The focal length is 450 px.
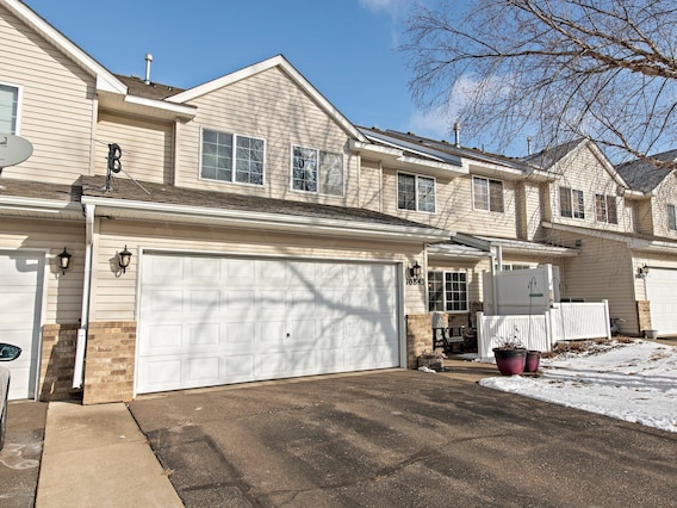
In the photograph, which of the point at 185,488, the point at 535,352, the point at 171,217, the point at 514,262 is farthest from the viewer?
the point at 514,262

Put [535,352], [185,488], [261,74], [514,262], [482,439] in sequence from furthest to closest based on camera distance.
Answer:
[514,262] > [261,74] > [535,352] > [482,439] > [185,488]

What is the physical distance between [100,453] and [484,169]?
14.1m

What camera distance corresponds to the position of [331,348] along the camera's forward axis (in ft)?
30.5

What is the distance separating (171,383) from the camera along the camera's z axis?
772cm

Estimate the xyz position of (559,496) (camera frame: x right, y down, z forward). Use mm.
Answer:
(1872, 2051, 3733)

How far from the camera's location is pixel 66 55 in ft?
29.8

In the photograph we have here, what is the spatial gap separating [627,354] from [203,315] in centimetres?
1073

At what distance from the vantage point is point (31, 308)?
24.5 ft

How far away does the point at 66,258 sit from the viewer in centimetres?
752

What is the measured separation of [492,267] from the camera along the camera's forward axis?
14.0m

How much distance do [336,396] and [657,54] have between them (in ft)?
24.1

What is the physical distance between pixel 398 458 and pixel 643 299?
49.5ft

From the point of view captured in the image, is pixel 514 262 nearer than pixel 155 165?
No

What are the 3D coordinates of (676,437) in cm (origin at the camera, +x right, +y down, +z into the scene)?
(405, 219, 524)

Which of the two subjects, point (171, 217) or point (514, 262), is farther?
point (514, 262)

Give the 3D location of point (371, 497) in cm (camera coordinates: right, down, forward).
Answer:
(28, 207, 379)

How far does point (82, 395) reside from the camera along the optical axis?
7.26 metres

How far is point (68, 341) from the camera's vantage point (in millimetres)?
7523

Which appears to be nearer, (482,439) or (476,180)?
(482,439)

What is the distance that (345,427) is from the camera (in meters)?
5.77

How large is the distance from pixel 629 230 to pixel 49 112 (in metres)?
20.8

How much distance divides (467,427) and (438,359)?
424 centimetres
